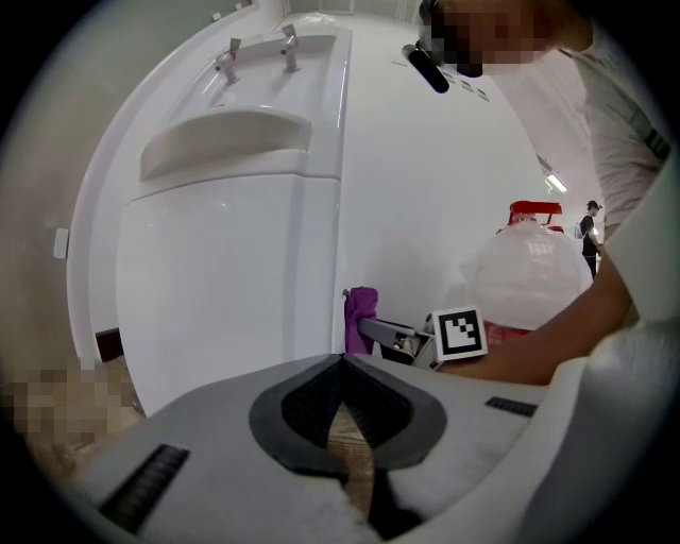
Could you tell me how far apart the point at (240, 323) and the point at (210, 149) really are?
15.7 centimeters
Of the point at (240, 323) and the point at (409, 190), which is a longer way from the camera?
the point at (409, 190)
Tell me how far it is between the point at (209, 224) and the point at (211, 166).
5.8 centimeters
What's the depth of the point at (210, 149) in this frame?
9.9 centimeters
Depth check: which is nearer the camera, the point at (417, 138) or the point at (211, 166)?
the point at (211, 166)
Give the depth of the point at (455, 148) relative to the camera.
42.2 centimeters
